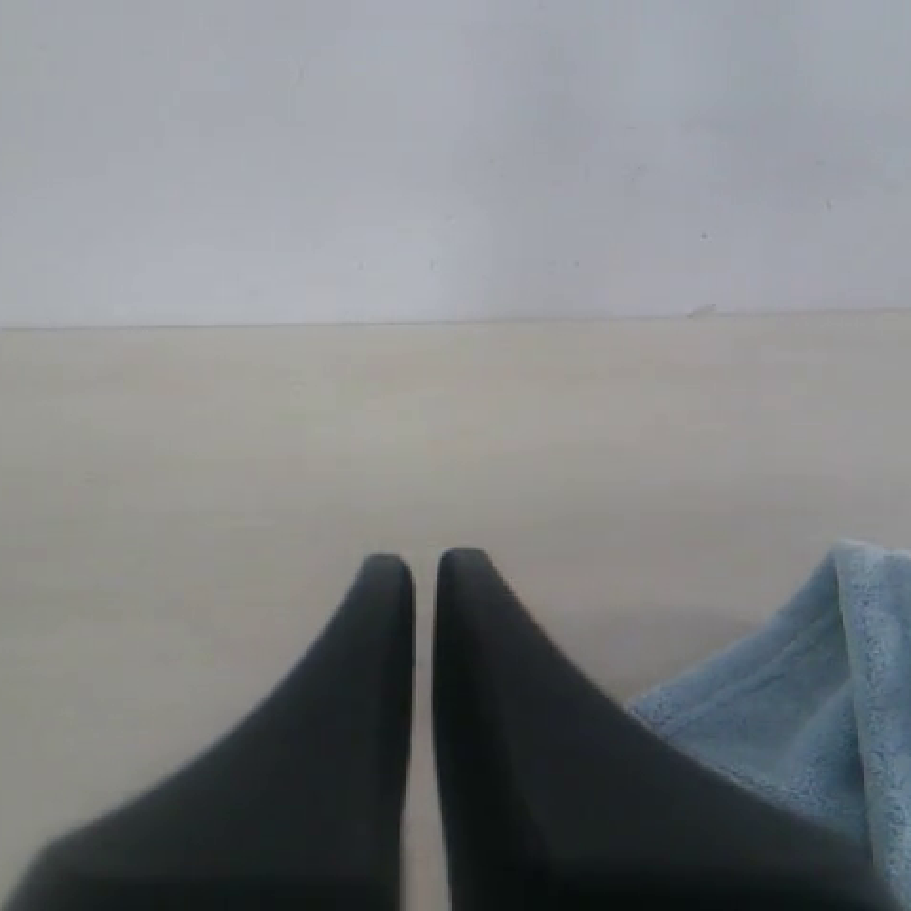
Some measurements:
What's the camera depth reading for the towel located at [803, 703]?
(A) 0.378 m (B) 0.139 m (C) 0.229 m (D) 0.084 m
A
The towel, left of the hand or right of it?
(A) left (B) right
B
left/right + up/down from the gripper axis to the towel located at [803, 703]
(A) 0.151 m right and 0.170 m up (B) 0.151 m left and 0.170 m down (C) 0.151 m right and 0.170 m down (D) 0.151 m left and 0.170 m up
C
